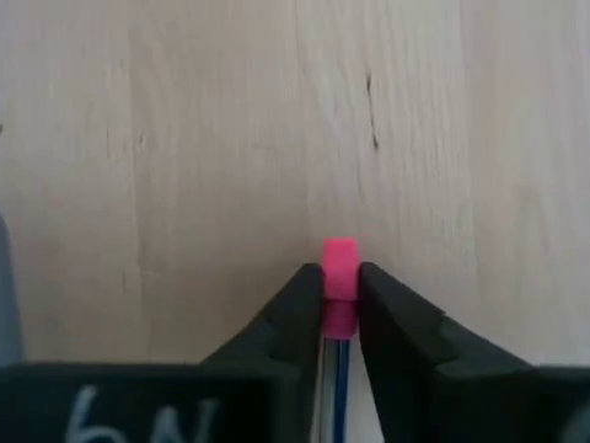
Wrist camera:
Length of the straight line joining the surface at x=117, y=177 and the surface at x=290, y=39? Round it. Write numbers in words.
Six centimetres
How far does the surface at x=127, y=294 lie from the point of view of this shot? Round it. Write numbers in words.
Ten centimetres
What distance is the surface at x=218, y=65 from the camera at? Round it. Write numbers in words.
Ten centimetres
How far is the surface at x=117, y=177 from where the picture was taken? Round it. Write numbers in words.
Ten centimetres
i need the depth for the surface at x=10, y=128
Round it. Write numbers in words.
Ten centimetres
